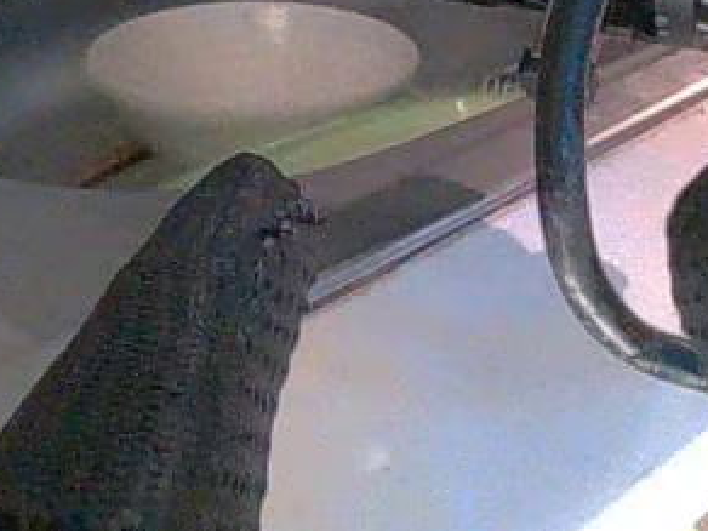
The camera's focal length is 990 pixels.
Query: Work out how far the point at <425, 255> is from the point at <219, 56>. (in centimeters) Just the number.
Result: 34.8
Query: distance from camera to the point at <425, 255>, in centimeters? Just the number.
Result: 21.9
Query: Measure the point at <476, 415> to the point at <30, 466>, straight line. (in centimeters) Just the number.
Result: 13.3
